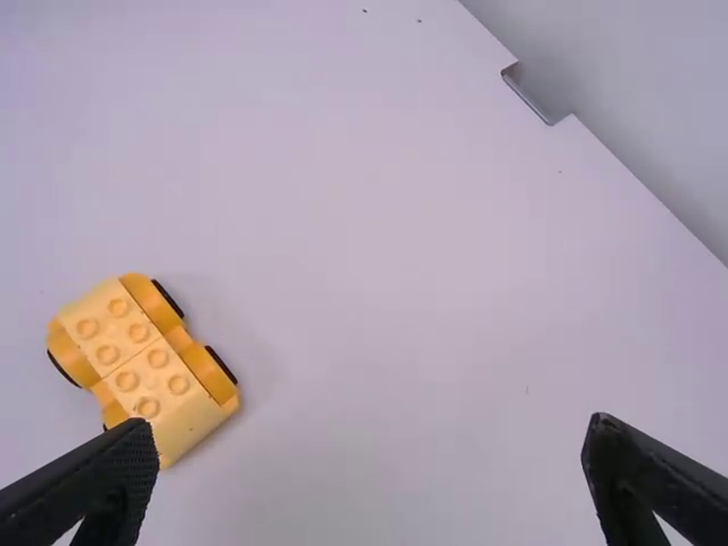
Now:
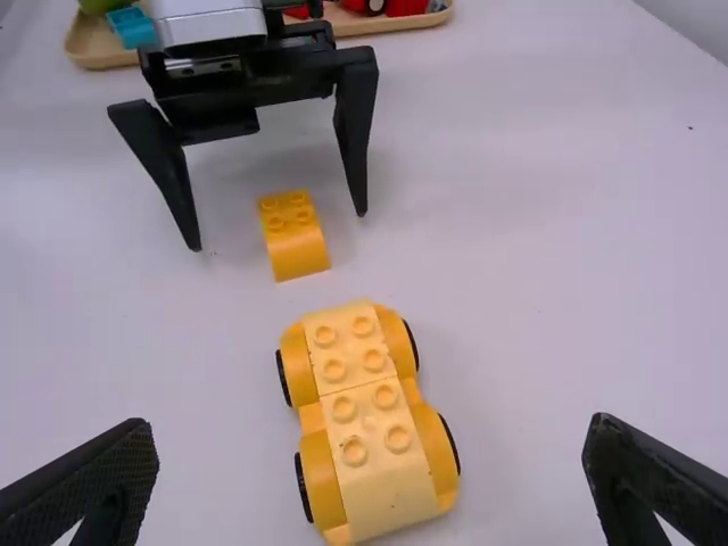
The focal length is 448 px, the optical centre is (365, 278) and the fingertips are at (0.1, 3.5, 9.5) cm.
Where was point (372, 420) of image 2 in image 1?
[152, 379]
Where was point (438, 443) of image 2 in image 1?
[210, 370]
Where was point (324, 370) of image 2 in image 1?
[97, 356]
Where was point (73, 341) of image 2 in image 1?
out of view
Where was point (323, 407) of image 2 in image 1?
[109, 385]
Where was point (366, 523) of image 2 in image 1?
[176, 448]
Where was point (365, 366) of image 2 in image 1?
[132, 340]
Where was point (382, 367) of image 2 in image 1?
[147, 335]
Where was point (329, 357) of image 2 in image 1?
[97, 345]
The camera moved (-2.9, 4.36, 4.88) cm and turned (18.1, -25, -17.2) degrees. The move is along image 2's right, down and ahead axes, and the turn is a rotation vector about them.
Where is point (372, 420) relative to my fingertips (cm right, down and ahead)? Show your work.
Same point in image 1: (152, 379)
Lens distortion: small
Corrected for the turn = (152, 379) rotated by (-18.1, 25, 17.2) degrees = (310, 480)
Disparity in x = 310 - 372 = -62 px
Pixels from centre = 310 - 365 = -55 px
Depth = (focal length · move right - pixels from centre · move ahead) / disparity = (448 · (-2.9) - (-55) · 4.88) / (-62) = (-1299.2 - (-268.4)) / (-62) = -1030.8 / (-62) = 16.6 cm
Right of the camera = (x - centre x) · depth / focal length = (372 - 365) · 16.6 / 448 = 0.3 cm
Down from the camera = (y - centre y) · depth / focal length = (420 - 278) · 16.6 / 448 = 5.3 cm
From the fingertips = (right, down, depth) - fingertips = (0.3, 5.3, 16.6) - (0.1, 3.5, 9.5) = (0.2, 1.8, 7.1) cm
Would closing now pinch that exact spot? no
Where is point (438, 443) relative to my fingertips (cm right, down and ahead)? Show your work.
Same point in image 1: (210, 370)
Lens distortion: small
Corrected for the turn = (210, 370) rotated by (-18.1, 25, 17.2) degrees = (362, 496)
Disparity in x = 362 - 438 = -76 px
Pixels from centre = 362 - 365 = -3 px
Depth = (focal length · move right - pixels from centre · move ahead) / disparity = (448 · (-2.9) - (-3) · 4.88) / (-76) = (-1299.2 - (-14.64)) / (-76) = -1284.56 / (-76) = 16.9 cm
Right of the camera = (x - centre x) · depth / focal length = (438 - 365) · 16.9 / 448 = 2.8 cm
Down from the camera = (y - centre y) · depth / focal length = (443 - 278) · 16.9 / 448 = 6.2 cm
From the fingertips = (right, down, depth) - fingertips = (2.8, 6.2, 16.9) - (0.1, 3.5, 9.5) = (2.7, 2.7, 7.4) cm
Would closing now pinch that exact spot? no
